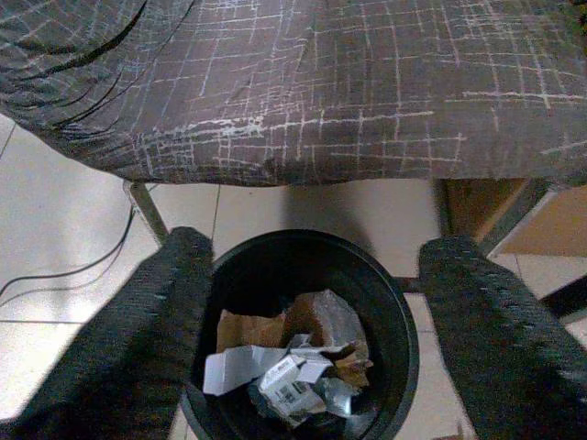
1. What's the length of the vector from the trash at pixel 289,362 to the bin at pixel 396,313 (centimetres)? Answer in a sentence.
The direct distance between the trash at pixel 289,362 and the bin at pixel 396,313 works out to 17.1 cm.
2. What's the extra depth of the bin at pixel 396,313 beyond the point at 560,97 (centimetres)? Answer in a sentence.
Compared with the point at 560,97, the bin at pixel 396,313 is farther from the lens by 15.6 cm.
3. What's the depth to the trash at pixel 289,362 (centimetres)? Answer in a sentence.
In camera coordinates, the trash at pixel 289,362 has a depth of 49.2 cm.
4. The point at 387,294 is further than the point at 129,17 by how much (centimetres)? Answer in a sentence.
The depth offset of the point at 387,294 relative to the point at 129,17 is 8.2 cm.
